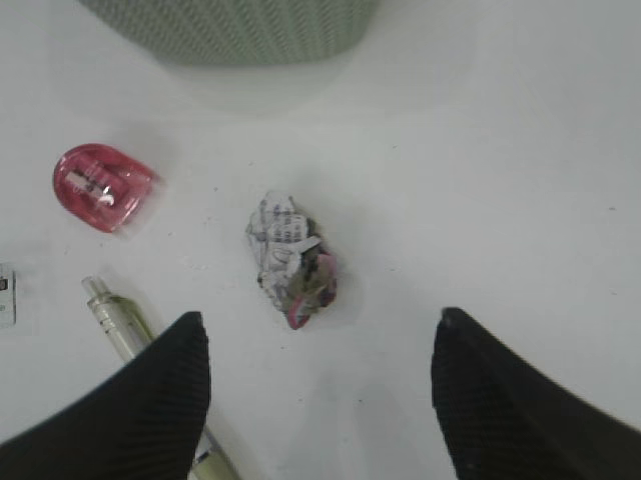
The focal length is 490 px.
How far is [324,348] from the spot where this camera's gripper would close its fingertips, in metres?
0.099

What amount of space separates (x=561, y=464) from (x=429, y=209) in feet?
0.558

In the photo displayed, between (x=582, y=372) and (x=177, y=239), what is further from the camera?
(x=177, y=239)

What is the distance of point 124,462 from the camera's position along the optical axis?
0.236 feet

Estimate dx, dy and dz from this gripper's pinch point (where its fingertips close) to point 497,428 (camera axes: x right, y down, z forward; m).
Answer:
(0.030, 0.009, -0.039)

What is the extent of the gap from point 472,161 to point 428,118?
0.098 feet

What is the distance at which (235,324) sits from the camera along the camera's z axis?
0.222 meters

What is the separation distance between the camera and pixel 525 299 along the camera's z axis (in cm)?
21.2

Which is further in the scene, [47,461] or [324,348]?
[324,348]

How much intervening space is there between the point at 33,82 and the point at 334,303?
20.0 centimetres

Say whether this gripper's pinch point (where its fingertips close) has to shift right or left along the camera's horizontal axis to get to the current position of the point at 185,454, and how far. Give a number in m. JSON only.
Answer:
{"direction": "left", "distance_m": 0.027}

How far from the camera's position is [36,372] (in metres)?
0.225

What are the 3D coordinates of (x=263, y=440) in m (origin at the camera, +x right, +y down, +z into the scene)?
(-0.025, 0.092, 0.208)

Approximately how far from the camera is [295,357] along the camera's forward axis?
0.216m

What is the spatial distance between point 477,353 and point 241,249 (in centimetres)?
15.4

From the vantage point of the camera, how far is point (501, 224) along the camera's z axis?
0.727ft

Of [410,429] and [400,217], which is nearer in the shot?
[410,429]

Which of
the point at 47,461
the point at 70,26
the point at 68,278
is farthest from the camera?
the point at 70,26

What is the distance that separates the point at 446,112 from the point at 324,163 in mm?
64

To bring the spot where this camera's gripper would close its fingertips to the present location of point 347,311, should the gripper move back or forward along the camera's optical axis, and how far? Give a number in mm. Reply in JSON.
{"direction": "forward", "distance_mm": 98}

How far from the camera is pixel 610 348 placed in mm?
204

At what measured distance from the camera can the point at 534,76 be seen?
0.783 ft

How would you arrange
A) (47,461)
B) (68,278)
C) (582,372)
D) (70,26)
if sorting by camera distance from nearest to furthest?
(47,461) → (582,372) → (68,278) → (70,26)

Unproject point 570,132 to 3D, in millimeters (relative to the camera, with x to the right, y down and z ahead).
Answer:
(115, -41, 230)

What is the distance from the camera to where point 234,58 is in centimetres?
23.9

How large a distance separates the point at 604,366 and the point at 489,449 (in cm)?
14.6

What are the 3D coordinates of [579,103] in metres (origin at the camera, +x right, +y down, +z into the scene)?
(0.121, -0.055, 0.233)
